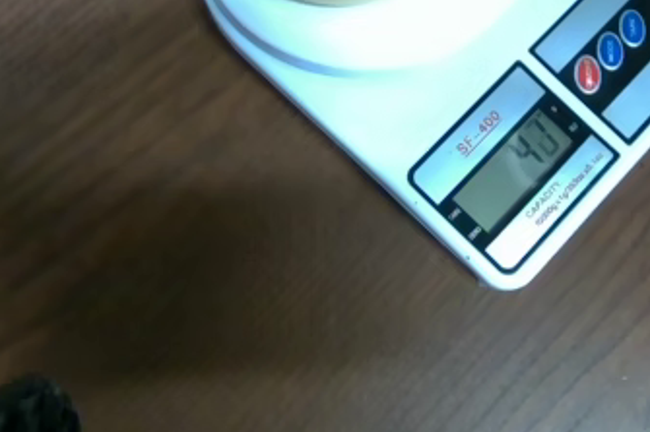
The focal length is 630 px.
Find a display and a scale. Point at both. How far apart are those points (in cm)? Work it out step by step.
Display: at (536, 144), depth: about 24.8 cm
Scale: at (497, 84), depth: about 25.2 cm
Gap in the image plane: about 2.8 cm
Depth gap = 25.2 - 24.8 = 0.4 cm
Distance = sqrt(gap in the image plane^2 + depth gap^2) = sqrt(2.8^2 + 0.4^2) = 2.8 cm
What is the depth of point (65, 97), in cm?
27.1
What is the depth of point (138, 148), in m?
0.264
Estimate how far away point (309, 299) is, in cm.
24.7
